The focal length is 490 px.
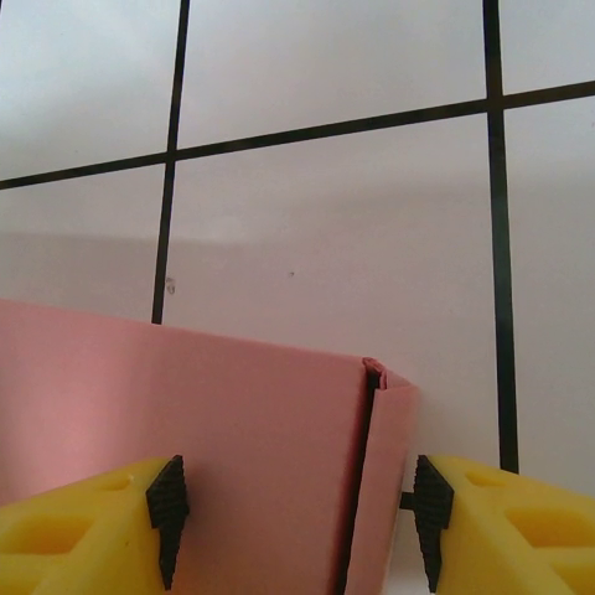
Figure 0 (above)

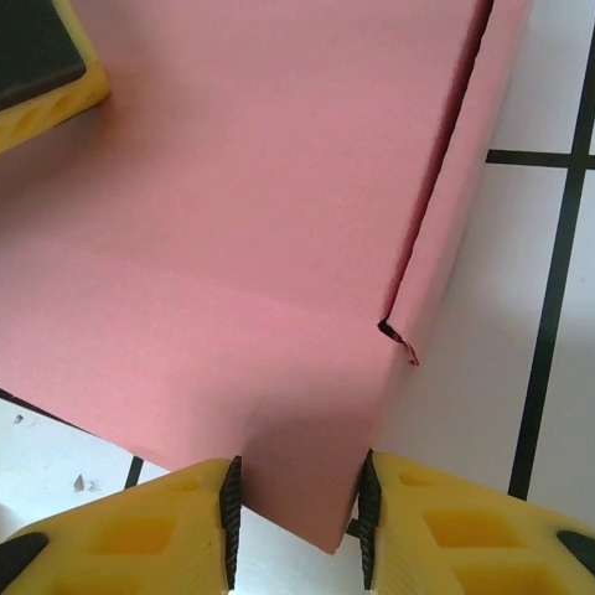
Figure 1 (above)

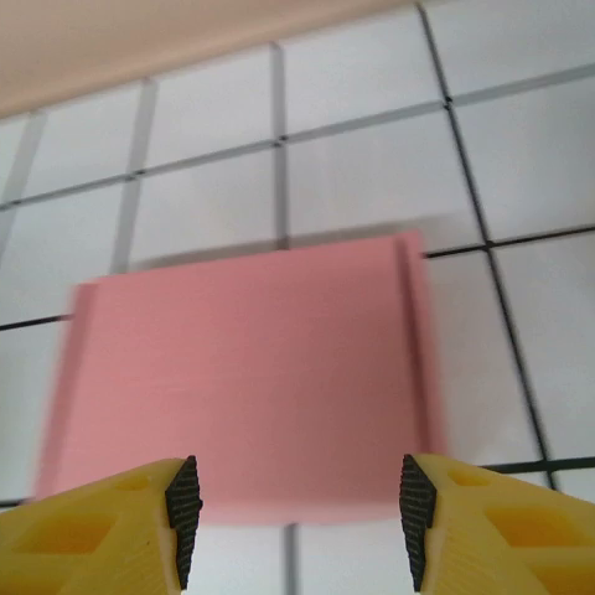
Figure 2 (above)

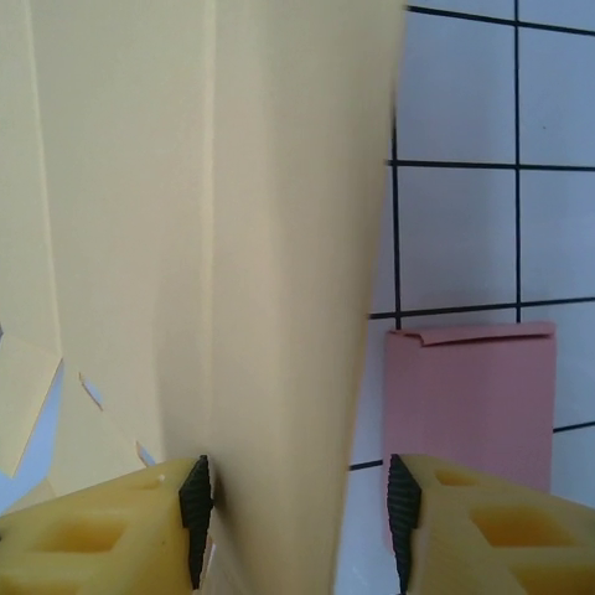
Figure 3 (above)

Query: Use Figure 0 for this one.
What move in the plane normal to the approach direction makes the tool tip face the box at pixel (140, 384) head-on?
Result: left 3.3 cm; up 1.0 cm
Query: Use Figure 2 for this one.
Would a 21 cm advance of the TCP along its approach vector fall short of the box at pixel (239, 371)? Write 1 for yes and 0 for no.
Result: 0
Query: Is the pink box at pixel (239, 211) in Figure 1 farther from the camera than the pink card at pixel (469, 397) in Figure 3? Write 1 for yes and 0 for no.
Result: 0
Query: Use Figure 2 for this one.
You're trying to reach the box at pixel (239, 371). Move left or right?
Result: left
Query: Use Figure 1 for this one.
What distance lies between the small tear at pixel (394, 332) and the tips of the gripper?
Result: 3.4 cm
